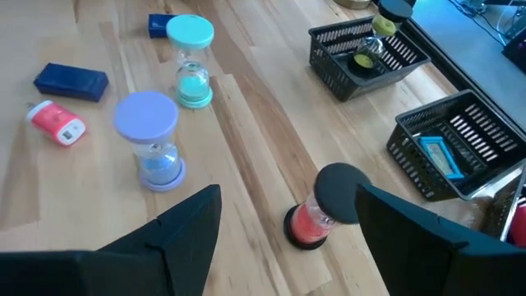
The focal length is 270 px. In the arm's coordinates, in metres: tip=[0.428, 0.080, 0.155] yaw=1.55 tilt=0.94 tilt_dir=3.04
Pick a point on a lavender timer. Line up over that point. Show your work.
Lavender timer: at (146, 112)
Spot straight below the gripper: (259, 264)
Gap right in the image ≈ -0.095 m
Gap up in the image ≈ 0.083 m
Image right, in the arm's axes = (cos(yaw), sin(yaw)) = (cos(1.55), sin(1.55)) = (0.021, 1.000)
Image up, in the arm's axes = (-sin(yaw), cos(yaw)) = (-1.000, 0.021)
Move = gap right * image right + gap up * image up = -0.095 * (0.021, 1.000) + 0.083 * (-1.000, 0.021) = (-0.085, -0.093) m
Goal = tip + move = (0.428, 0.080) + (-0.085, -0.093) = (0.343, -0.013) m
Length of the move = sqrt((-0.085)^2 + (-0.093)^2) = 0.126 m
Lined up before moving (within 0.02 m)? 0.126 >= 0.02, so no
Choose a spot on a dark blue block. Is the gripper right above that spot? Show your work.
Dark blue block: at (62, 80)
Spot straight below the gripper: (259, 264)
Gap right in the image ≈ -0.227 m
Gap up in the image ≈ 0.174 m
Image right, in the arm's axes = (cos(yaw), sin(yaw)) = (cos(1.55), sin(1.55)) = (0.021, 1.000)
Image up, in the arm's axes = (-sin(yaw), cos(yaw)) = (-1.000, 0.021)
Move = gap right * image right + gap up * image up = -0.227 * (0.021, 1.000) + 0.174 * (-1.000, 0.021) = (-0.179, -0.223) m
Goal = tip + move = (0.428, 0.080) + (-0.179, -0.223) = (0.249, -0.143) m
Length of the move = sqrt((-0.179)^2 + (-0.223)^2) = 0.286 m
Lined up (within 0.02 m)? 0.286 >= 0.02, so no
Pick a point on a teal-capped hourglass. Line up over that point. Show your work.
Teal-capped hourglass: at (189, 28)
Spot straight below the gripper: (259, 264)
Gap right in the image ≈ -0.082 m
Gap up in the image ≈ 0.191 m
Image right, in the arm's axes = (cos(yaw), sin(yaw)) = (cos(1.55), sin(1.55)) = (0.021, 1.000)
Image up, in the arm's axes = (-sin(yaw), cos(yaw)) = (-1.000, 0.021)
Move = gap right * image right + gap up * image up = -0.082 * (0.021, 1.000) + 0.191 * (-1.000, 0.021) = (-0.193, -0.078) m
Goal = tip + move = (0.428, 0.080) + (-0.193, -0.078) = (0.235, 0.002) m
Length of the move = sqrt((-0.193)^2 + (-0.078)^2) = 0.208 m
Lined up before moving (within 0.02 m)? 0.208 >= 0.02, so no
